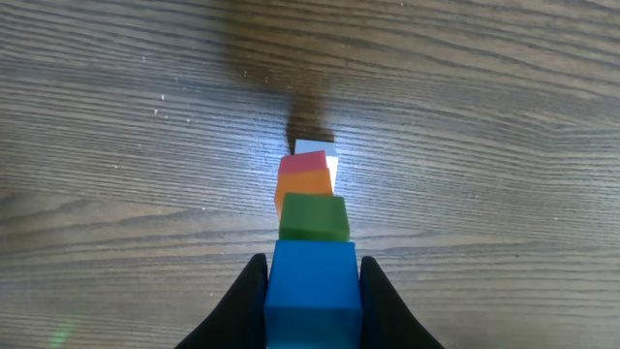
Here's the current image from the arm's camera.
Query: Depth of the blue cube at [312, 290] from the viewer in inches? Reply in plain English.
Result: The blue cube at [312, 290] sits 3.2 inches from the camera.
Query: Next: the spot at [406, 111] or the spot at [568, 318], which is closer to the camera? Reply in plain English.
Result: In the depth comparison of the spot at [406, 111] and the spot at [568, 318], the closer one is the spot at [406, 111].
Query: Depth-wise, which is further back, the red cube at [294, 162] or the worktop at [115, 145]? Reply in plain English.
Result: Out of the red cube at [294, 162] and the worktop at [115, 145], the one further from the camera is the worktop.
Query: What is the distance between the camera and the spot at [80, 179] in inches? Reply in plain English.
Result: Along the camera's viewing axis, the spot at [80, 179] is 8.6 inches out.
Query: What is the Euclidean distance between the red cube at [294, 162] and the worktop at [115, 145] in inches? Reply in plain English.
Result: Taking depth into account, the red cube at [294, 162] and the worktop at [115, 145] are 5.0 inches apart.
Query: As seen in the photo, which lies farther from the camera: the spot at [51, 67] or the spot at [111, 226]? Reply in plain English.
Result: For the spot at [51, 67] versus the spot at [111, 226], the deeper object is the spot at [111, 226].
Query: how far the spot at [406, 111] from the blue cube at [312, 290]
[inches] Reply in plain English.
Result: Straight-line distance, the spot at [406, 111] to the blue cube at [312, 290]: 5.9 inches.
Query: what is distance of the spot at [581, 153] to the camera
[inches] Reply in plain English.
Result: The camera's distance to the spot at [581, 153] comes out to 8.4 inches.
